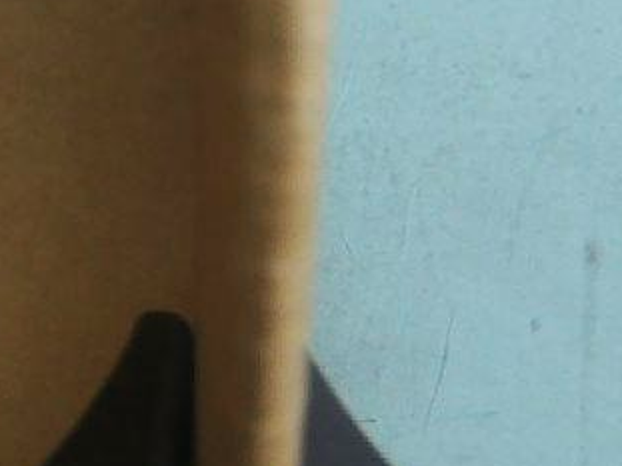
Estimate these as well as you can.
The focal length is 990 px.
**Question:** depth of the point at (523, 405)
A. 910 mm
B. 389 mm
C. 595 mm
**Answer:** B

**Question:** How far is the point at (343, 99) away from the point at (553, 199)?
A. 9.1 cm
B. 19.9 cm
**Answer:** A

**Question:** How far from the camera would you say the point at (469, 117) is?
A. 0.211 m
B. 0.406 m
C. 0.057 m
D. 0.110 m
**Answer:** B

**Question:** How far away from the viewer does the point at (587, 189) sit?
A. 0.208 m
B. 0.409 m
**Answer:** B

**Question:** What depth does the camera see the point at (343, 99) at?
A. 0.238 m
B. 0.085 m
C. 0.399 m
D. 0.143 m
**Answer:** C

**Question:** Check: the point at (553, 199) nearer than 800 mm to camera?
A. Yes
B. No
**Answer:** A

